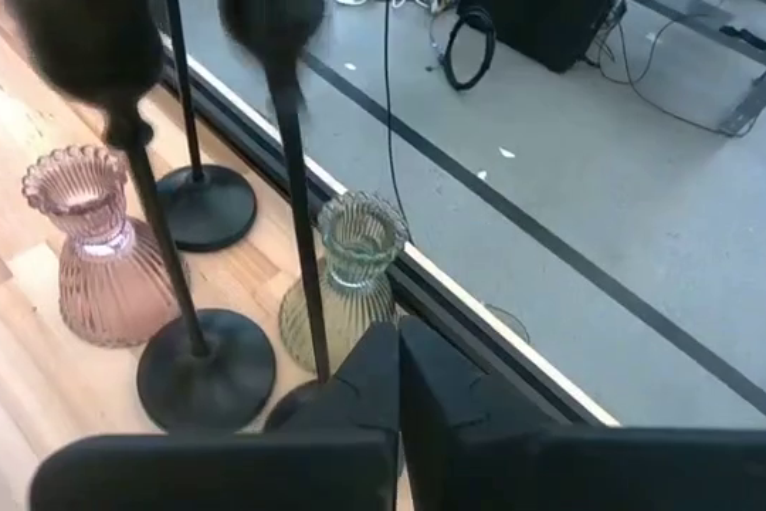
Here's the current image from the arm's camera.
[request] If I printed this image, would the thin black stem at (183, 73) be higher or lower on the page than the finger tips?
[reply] Higher
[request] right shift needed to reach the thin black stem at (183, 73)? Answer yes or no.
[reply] No
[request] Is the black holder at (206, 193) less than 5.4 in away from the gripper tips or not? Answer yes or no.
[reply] No
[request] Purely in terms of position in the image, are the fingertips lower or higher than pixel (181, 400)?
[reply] Higher
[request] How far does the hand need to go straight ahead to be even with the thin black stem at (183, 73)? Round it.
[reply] 5 in
